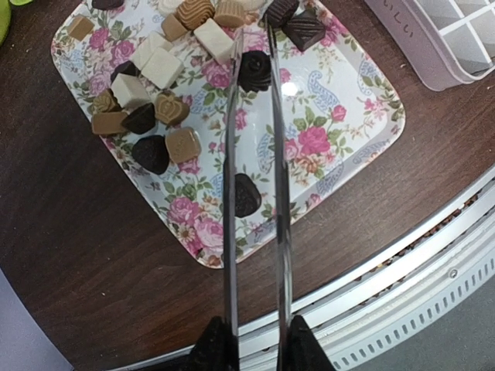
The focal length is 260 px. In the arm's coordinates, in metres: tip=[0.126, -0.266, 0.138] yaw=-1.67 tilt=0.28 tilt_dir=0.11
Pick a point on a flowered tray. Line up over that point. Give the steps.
Flowered tray: at (343, 108)
Going straight down, the gripper lands at: (265, 238)
Gap right in the image ≈ 0.061 m
Gap up in the image ≈ 0.104 m
Image right, in the arm's axes = (cos(yaw), sin(yaw)) = (cos(-1.67), sin(-1.67)) = (-0.099, -0.995)
Image up, in the arm's axes = (-sin(yaw), cos(yaw)) = (0.995, -0.099)
Move = gap right · image right + gap up · image up = 0.061 · (-0.099, -0.995) + 0.104 · (0.995, -0.099) = (0.097, -0.071) m
Goal = tip + move = (0.126, -0.266) + (0.097, -0.071) = (0.223, -0.337) m
Length of the move = √(0.097² + (-0.071)²) = 0.120 m
Lined up to begin with (within 0.02 m)? 0.120 ≥ 0.02, so no
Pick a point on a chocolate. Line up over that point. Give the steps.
Chocolate: at (150, 154)
Going straight down, the gripper lands at: (265, 238)
Gap right in the image ≈ -0.092 m
Gap up in the image ≈ 0.067 m
Image right, in the arm's axes = (cos(yaw), sin(yaw)) = (cos(-1.67), sin(-1.67)) = (-0.099, -0.995)
Image up, in the arm's axes = (-sin(yaw), cos(yaw)) = (0.995, -0.099)
Move = gap right · image right + gap up · image up = -0.092 · (-0.099, -0.995) + 0.067 · (0.995, -0.099) = (0.076, 0.085) m
Goal = tip + move = (0.126, -0.266) + (0.076, 0.085) = (0.202, -0.181) m
Length of the move = √(0.076² + 0.085²) = 0.114 m
Lined up to begin with (within 0.02 m)? 0.114 ≥ 0.02, so no
